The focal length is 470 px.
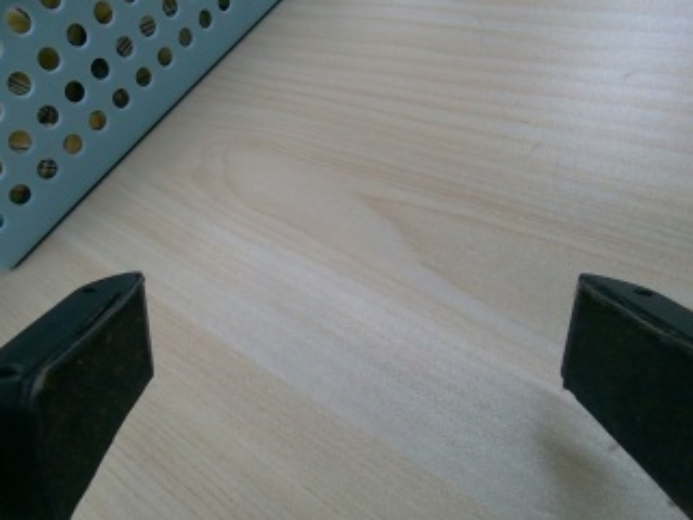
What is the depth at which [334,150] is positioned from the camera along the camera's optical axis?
0.621ft

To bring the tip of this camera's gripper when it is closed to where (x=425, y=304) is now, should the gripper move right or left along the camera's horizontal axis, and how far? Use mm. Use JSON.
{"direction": "right", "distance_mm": 24}

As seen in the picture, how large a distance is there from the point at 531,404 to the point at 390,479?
41 millimetres

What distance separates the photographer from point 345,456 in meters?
0.125

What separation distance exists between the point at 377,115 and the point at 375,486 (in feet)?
0.455

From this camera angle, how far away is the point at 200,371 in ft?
0.484

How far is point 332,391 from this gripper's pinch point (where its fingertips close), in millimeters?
37

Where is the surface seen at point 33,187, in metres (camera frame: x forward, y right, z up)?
(0.183, -0.129, 0.030)

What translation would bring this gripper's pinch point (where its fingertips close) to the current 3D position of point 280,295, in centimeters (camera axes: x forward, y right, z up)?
(4.4, -2.2, -0.3)

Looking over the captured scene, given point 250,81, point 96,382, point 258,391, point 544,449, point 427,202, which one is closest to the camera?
point 96,382

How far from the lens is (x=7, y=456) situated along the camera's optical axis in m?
0.057

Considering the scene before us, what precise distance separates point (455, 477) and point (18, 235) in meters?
0.188

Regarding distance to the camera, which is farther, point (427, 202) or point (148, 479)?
point (427, 202)

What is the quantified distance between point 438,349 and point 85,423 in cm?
9.5

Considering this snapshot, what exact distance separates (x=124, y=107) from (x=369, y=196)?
0.123m

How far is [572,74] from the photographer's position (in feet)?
0.601

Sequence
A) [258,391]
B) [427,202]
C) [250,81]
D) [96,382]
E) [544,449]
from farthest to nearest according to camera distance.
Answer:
[250,81], [427,202], [258,391], [544,449], [96,382]

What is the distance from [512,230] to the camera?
15.2 centimetres

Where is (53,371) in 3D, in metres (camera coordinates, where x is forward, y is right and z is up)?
(0.060, -0.039, -0.015)

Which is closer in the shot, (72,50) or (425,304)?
(425,304)

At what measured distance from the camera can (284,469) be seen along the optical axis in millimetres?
126

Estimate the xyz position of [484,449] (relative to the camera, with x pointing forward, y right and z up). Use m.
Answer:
(0.120, 0.034, -0.047)

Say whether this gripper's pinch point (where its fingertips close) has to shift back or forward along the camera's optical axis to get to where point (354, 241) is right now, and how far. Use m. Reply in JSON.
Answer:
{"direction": "forward", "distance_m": 0.050}

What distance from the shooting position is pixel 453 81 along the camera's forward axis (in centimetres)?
19.6

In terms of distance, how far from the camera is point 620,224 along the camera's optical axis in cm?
14.6

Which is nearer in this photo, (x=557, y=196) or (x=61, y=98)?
(x=557, y=196)

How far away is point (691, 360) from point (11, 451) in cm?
9.3
